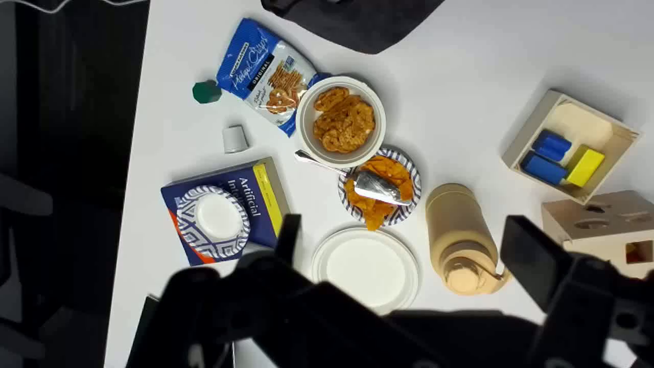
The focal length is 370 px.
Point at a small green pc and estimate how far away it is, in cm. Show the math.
Position in the image: (206, 91)
Edge pixels: (192, 94), (220, 89)
Size in pixels = sqrt((220 - 192)^2 + (94 - 89)^2) = 28 px
Real size: about 5.1 cm
Depth = focal length * real size / size in pixels = 370 * 5.1 / 28 = 67.4 cm
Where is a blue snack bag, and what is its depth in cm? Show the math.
Position in the image: (266, 71)
Edge pixels: (228, 47), (300, 97)
Size in pixels = sqrt((300 - 228)^2 + (97 - 47)^2) = 88 px
Real size: about 15.5 cm
Depth = focal length * real size / size in pixels = 370 * 15.5 / 88 = 65.2 cm
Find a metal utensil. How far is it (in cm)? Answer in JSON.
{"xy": [377, 188], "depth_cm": 68.5}
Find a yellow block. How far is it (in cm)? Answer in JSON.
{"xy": [585, 165], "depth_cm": 60.6}
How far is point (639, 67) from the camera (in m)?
0.569
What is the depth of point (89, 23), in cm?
156.9
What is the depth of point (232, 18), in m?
0.669
